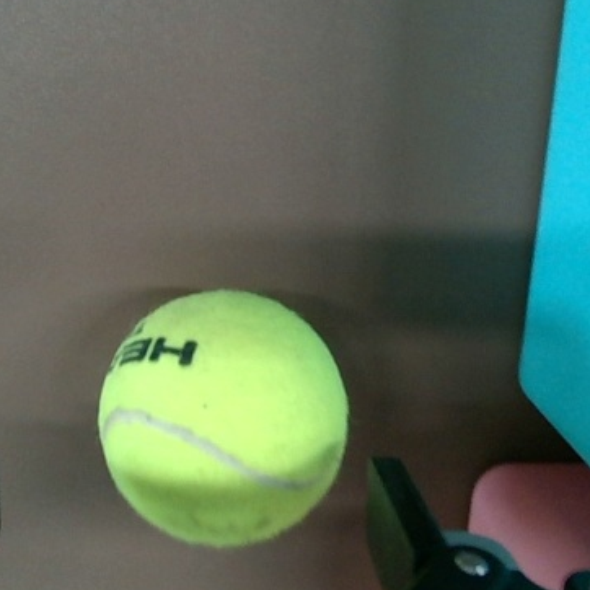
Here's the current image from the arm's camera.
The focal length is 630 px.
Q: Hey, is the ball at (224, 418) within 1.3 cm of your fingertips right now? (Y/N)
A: N
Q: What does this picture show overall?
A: A tennis ball with dark lettering sits on a plain brownish-grey surface, with parts of other brightly coloured and dark objects at the right and bottom edges.
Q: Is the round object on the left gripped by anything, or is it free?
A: It is free, with nothing gripping it.
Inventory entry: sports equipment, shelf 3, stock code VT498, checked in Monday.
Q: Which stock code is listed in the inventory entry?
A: The stock code listed is VT498.
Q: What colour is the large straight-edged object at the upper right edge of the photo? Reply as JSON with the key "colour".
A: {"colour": "bright blue"}
